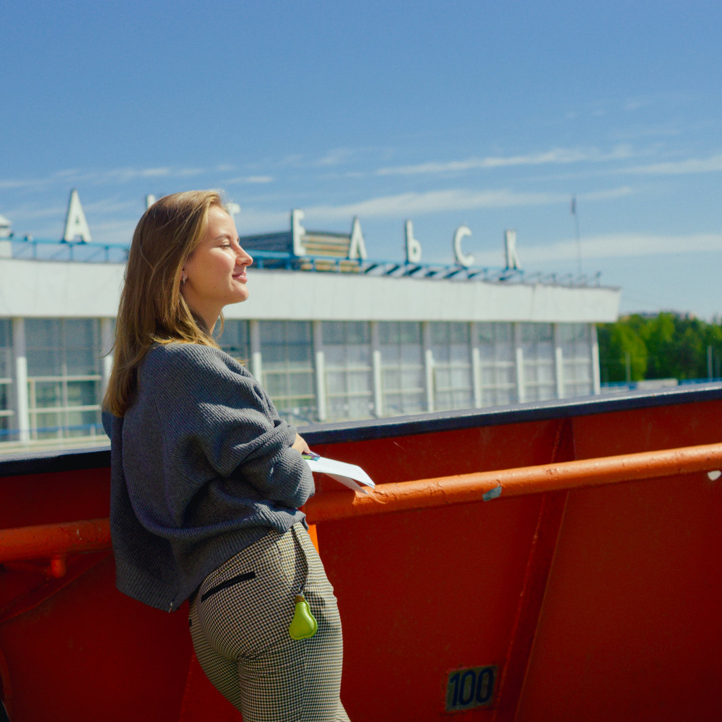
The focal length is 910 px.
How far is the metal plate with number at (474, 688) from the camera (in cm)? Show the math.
Opposite edges: (446, 687), (494, 687)
Real size ≈ 16.0 cm
Apparent size = 494 − 446 = 48 px
Depth = focal length × real size ÷ apparent size = 910 × 16.0 ÷ 48 = 303.3 cm
